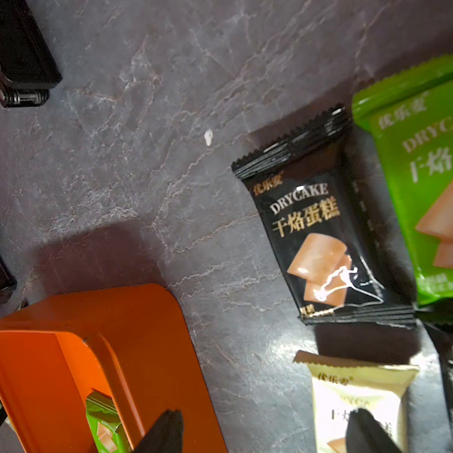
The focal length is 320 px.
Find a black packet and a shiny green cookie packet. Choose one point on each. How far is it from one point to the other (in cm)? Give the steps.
Black packet: at (296, 178), depth ~ 13.0 cm
Shiny green cookie packet: at (447, 117), depth ~ 10.1 cm
Offset across the image ~ 4.6 cm
Depth offset = 13.0 - 10.1 = 2.9 cm
Total distance = sqrt(offset across the image**2 + depth offset**2) = sqrt(4.6**2 + 2.9**2) = 5.4 cm
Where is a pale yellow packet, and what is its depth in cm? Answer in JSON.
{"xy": [352, 384], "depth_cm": 14.7}
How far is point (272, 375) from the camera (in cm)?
19.1
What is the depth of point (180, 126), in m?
0.172
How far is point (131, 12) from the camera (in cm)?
16.7
